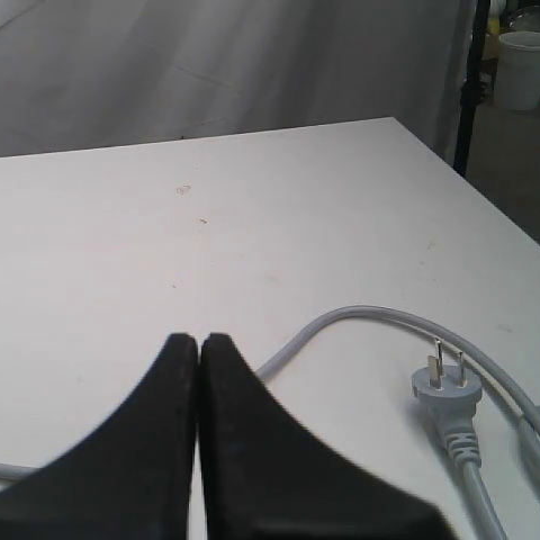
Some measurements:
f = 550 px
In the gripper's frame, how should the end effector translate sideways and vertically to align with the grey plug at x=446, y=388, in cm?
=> right: 13.5 cm and down: 10.2 cm
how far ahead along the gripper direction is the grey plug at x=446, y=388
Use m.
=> 0.150 m
